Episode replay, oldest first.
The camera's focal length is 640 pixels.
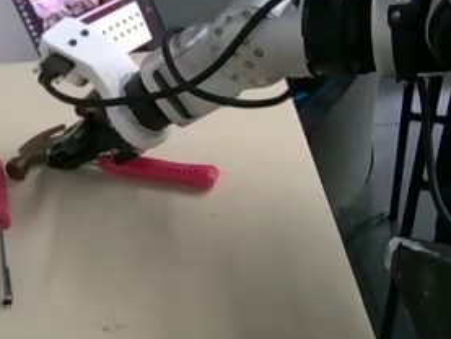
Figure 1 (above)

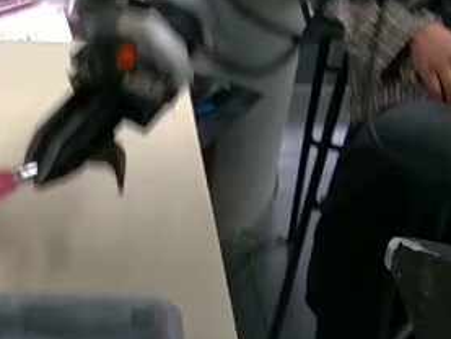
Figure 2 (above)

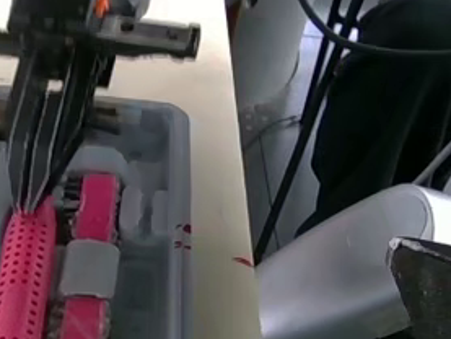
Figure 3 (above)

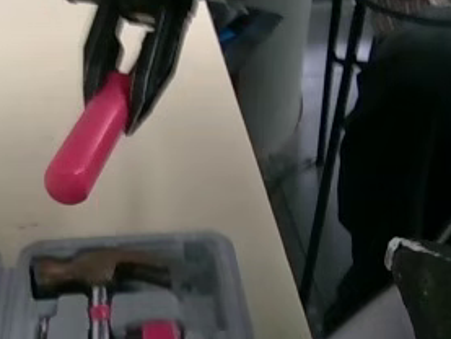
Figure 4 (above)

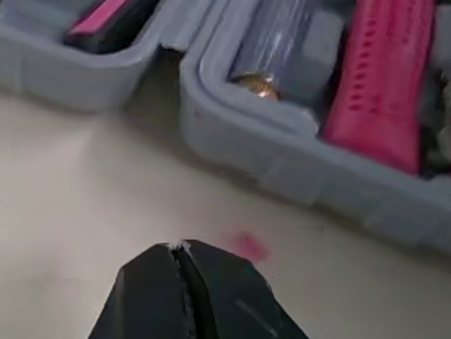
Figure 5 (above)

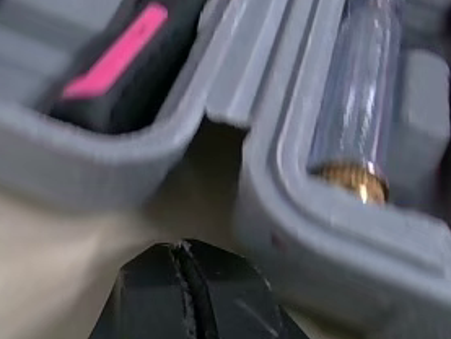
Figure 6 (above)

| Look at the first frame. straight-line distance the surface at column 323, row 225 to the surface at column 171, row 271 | 4.4in |
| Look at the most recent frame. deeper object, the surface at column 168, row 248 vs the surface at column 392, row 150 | the surface at column 392, row 150 |
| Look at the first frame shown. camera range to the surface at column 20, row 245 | 17.6in |
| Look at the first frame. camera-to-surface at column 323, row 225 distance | 18.1in |
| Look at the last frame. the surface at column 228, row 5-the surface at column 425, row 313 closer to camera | the surface at column 425, row 313 |
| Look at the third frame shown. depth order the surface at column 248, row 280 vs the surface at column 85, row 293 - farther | the surface at column 248, row 280 |
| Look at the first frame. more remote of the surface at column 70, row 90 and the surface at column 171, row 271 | the surface at column 70, row 90 |
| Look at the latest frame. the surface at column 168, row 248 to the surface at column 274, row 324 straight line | 1.1in |
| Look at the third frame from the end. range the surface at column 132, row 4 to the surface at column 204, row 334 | 6.6in |
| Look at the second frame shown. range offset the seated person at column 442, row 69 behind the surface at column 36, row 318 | 25.6in |
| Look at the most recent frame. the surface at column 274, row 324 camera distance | 2.9in |
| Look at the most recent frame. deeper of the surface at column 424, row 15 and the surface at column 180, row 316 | the surface at column 424, row 15 |
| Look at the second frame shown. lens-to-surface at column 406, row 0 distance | 16.6in |
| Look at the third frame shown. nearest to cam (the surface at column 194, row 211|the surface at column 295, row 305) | the surface at column 194, row 211 |
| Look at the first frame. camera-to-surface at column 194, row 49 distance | 16.6in |
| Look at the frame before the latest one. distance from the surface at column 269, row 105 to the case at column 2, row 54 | 2.5in |
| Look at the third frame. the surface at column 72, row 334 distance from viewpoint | 9.1in |
